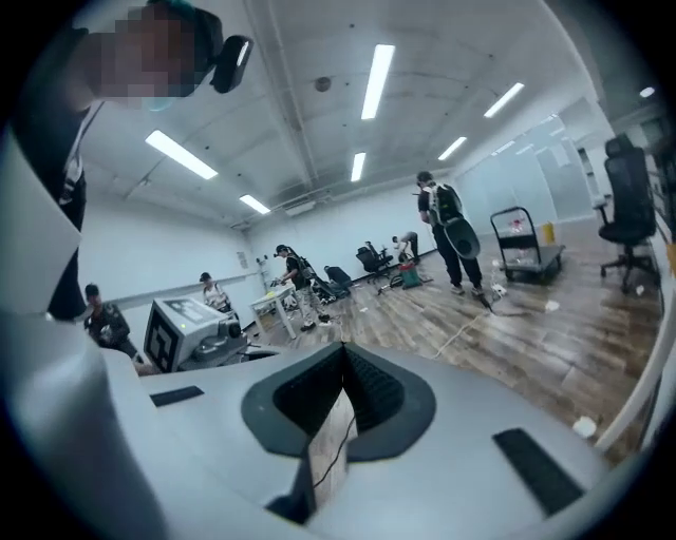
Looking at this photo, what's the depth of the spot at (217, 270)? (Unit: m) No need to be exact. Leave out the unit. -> 3.24
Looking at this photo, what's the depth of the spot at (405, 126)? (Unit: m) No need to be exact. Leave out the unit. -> 3.07
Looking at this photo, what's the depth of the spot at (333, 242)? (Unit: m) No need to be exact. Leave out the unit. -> 5.01
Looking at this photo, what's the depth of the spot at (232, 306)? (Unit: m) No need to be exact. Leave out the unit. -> 3.47
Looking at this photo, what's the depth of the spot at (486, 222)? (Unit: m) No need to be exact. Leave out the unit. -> 4.18
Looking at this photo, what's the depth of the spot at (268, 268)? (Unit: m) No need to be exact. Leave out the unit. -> 5.13
